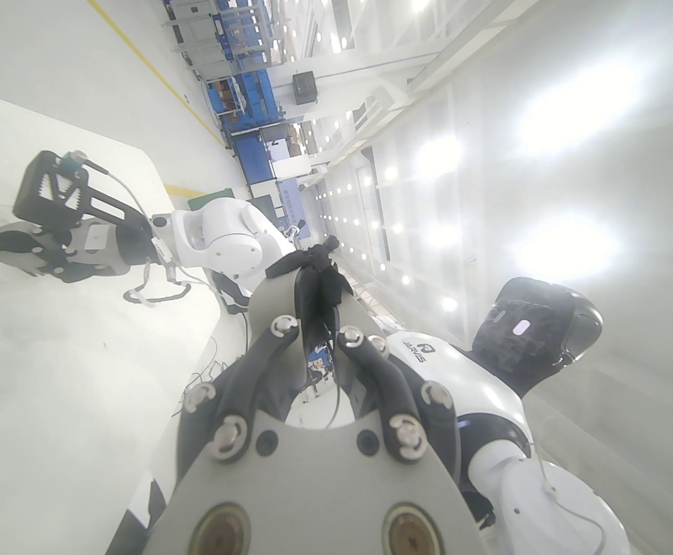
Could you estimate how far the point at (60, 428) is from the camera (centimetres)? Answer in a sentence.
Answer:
The camera's distance to the point at (60, 428) comes out to 30.0 centimeters.
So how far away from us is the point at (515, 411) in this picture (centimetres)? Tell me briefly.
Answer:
The point at (515, 411) sits 42.1 centimeters from the camera.
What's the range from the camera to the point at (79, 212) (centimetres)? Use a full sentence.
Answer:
The range from the camera to the point at (79, 212) is 21.7 centimeters.
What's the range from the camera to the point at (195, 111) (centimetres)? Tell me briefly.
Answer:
The point at (195, 111) sits 377.0 centimeters from the camera.
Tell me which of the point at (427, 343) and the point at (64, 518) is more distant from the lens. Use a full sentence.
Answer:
Of the two, the point at (427, 343) and the point at (64, 518), the farther is the point at (427, 343).
